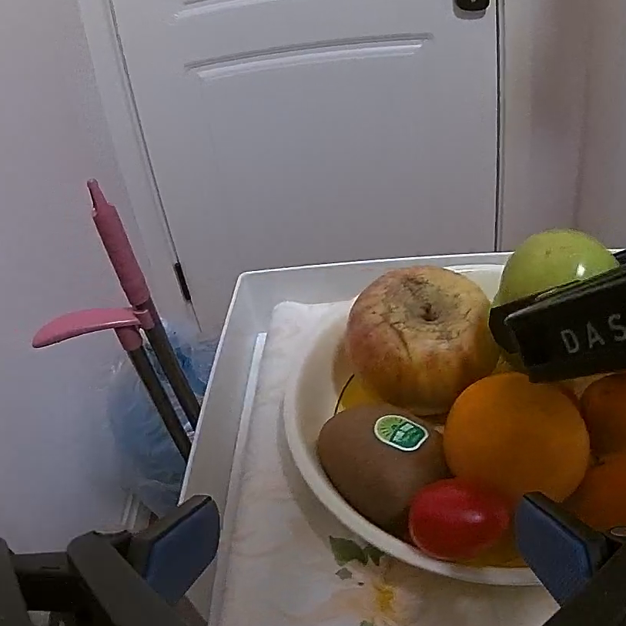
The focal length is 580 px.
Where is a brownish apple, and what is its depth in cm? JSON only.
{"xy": [418, 337], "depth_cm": 24.0}
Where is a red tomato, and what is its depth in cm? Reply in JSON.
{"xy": [458, 520], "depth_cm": 18.2}
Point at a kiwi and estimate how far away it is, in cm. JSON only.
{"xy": [376, 464], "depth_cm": 21.6}
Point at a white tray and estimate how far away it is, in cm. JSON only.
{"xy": [237, 379], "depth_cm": 28.8}
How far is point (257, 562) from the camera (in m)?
0.224
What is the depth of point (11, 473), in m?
0.702
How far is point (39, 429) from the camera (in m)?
0.791
